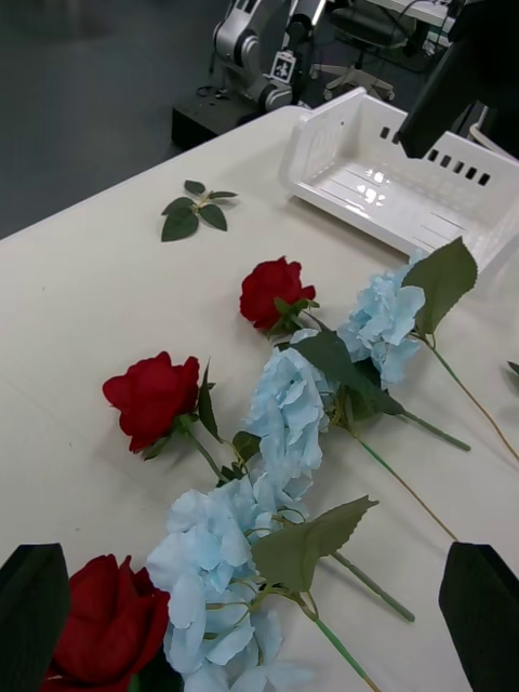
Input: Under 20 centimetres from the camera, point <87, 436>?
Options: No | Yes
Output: No
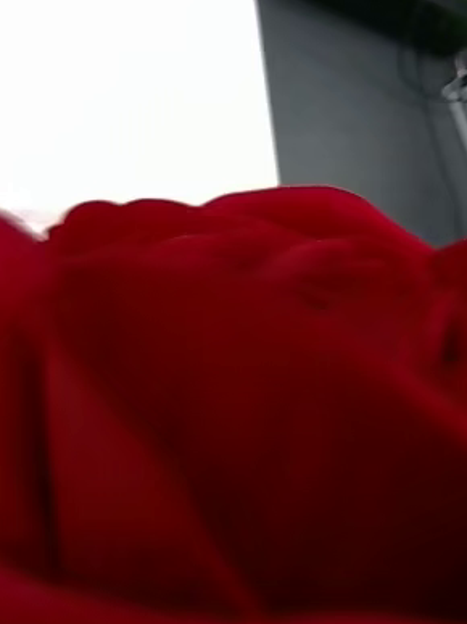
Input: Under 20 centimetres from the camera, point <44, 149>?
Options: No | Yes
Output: No
